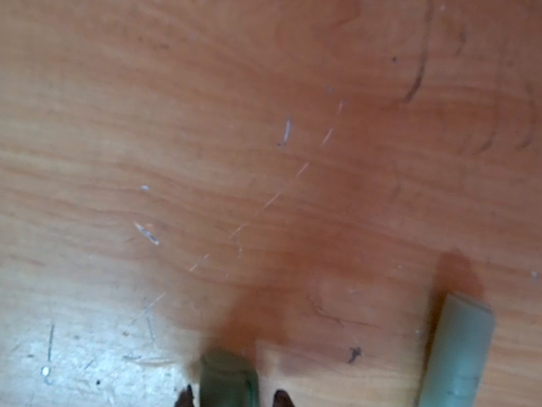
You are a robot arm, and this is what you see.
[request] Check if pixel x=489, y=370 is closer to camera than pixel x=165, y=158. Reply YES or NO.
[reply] NO
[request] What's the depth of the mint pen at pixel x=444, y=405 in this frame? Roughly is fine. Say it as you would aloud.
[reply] Ten centimetres
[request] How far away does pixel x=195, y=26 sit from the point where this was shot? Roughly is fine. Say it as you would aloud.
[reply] Eight centimetres
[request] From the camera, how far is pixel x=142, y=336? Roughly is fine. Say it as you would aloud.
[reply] Ten centimetres
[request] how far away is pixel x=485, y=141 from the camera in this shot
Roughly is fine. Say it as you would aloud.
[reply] Ten centimetres
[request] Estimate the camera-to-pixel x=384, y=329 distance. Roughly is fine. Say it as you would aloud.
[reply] Eleven centimetres
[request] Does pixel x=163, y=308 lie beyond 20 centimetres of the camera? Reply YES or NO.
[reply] NO
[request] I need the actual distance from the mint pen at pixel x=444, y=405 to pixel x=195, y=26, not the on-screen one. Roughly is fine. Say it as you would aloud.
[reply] Twelve centimetres
